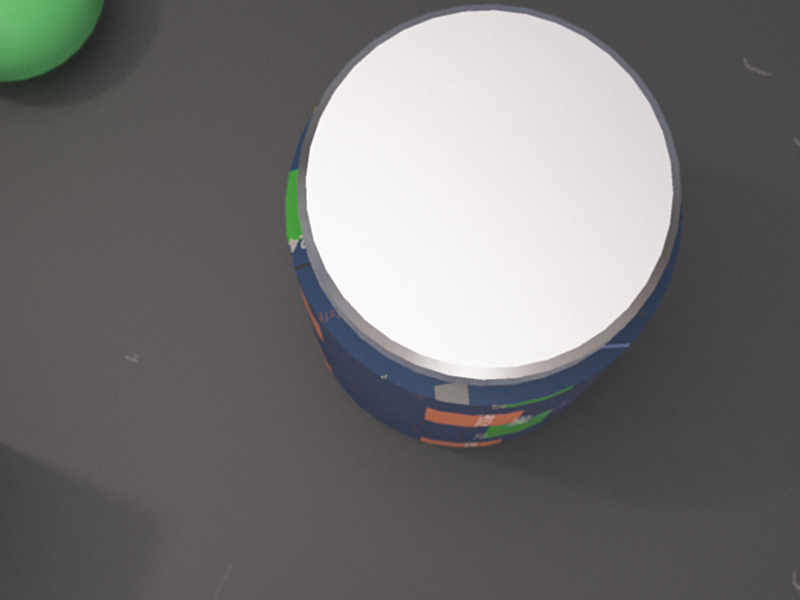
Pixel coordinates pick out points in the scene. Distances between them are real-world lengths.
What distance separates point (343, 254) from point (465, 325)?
28mm

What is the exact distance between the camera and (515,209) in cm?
33.0

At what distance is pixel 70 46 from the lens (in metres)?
0.44

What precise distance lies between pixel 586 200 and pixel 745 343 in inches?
5.62

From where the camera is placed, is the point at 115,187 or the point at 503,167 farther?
the point at 115,187

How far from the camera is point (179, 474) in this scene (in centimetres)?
45.0

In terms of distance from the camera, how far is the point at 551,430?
0.45m

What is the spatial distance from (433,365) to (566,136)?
5.3 centimetres

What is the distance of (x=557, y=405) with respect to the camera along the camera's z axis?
38.6cm

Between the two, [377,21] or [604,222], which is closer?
[604,222]

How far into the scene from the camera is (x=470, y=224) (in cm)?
32.9

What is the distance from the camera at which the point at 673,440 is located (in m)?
0.45

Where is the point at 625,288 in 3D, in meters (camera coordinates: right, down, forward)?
(0.044, -0.002, 0.327)

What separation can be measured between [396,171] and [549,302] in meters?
0.04

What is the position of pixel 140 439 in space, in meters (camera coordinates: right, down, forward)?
(-0.070, 0.038, 0.452)

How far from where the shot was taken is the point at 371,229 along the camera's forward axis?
32.9 centimetres
